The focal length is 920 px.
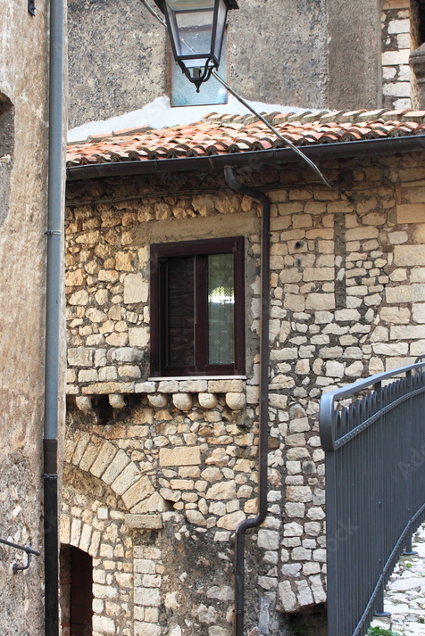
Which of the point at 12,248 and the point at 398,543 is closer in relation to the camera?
the point at 12,248

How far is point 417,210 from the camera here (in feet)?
28.8

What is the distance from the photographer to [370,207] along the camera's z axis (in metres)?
8.95

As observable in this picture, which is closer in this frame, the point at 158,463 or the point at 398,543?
the point at 398,543

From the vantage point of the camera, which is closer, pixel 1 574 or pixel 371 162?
pixel 1 574

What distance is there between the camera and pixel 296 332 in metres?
9.02

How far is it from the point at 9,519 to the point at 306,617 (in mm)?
4944

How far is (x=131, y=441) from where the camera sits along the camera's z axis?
956 centimetres

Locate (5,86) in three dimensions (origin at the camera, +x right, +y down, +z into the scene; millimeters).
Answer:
(-1105, -1236, 4894)

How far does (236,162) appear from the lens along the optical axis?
8.61 m

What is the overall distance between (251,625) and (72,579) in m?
2.78

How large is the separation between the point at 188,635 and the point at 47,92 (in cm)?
587

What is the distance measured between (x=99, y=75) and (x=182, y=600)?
6.32 metres

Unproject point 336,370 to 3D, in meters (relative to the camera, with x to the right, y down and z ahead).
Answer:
(1.19, 0.51, 8.91)

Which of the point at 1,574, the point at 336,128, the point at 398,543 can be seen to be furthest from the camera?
the point at 336,128

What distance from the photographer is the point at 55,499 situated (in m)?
5.20

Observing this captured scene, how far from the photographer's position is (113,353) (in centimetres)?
964

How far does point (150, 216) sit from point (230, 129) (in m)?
1.22

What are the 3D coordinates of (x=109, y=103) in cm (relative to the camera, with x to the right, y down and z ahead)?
(-127, -266, 1133)

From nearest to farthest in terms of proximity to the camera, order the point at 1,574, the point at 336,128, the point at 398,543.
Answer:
the point at 1,574 < the point at 398,543 < the point at 336,128

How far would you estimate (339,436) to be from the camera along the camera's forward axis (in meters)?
3.88

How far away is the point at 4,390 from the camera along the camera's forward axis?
4.83m

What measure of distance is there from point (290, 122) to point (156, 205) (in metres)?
1.72
